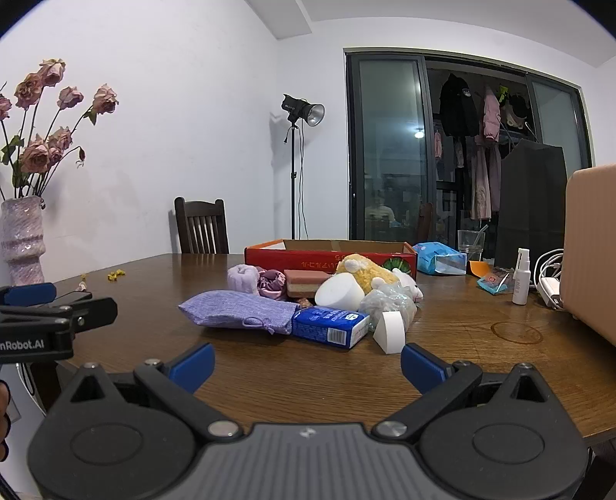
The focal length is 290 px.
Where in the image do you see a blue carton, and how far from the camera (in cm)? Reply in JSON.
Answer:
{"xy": [331, 327], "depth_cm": 28.7}

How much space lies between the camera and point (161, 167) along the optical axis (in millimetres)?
987

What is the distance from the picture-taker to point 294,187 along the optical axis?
1964mm

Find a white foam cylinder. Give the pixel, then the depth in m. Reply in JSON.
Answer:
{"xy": [341, 294], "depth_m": 0.344}

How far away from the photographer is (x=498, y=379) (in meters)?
0.077

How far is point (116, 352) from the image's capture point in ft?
0.833

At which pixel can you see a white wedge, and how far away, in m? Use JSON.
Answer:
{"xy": [389, 331], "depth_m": 0.270}

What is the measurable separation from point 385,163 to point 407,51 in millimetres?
1031

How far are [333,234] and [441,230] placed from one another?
80.53 inches

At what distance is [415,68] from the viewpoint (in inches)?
69.35

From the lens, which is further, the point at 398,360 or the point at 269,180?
the point at 269,180

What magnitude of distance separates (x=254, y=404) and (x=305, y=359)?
8.0 centimetres

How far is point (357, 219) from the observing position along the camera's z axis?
2125 mm

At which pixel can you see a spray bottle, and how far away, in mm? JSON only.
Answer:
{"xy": [521, 283], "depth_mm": 382}

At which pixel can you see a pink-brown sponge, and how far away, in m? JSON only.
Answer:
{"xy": [306, 281], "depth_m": 0.415}

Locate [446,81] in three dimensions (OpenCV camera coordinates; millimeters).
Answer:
(1430, -2033, 2202)

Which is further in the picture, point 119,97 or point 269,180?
point 269,180

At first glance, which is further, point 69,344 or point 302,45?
point 302,45

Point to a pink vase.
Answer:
[23, 240]

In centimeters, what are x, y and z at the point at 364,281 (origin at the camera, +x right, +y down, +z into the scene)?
(7.3, 0.5, 37.4)

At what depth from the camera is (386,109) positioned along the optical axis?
75.83 inches

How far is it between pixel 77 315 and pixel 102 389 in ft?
0.323

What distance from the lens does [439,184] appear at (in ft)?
10.558
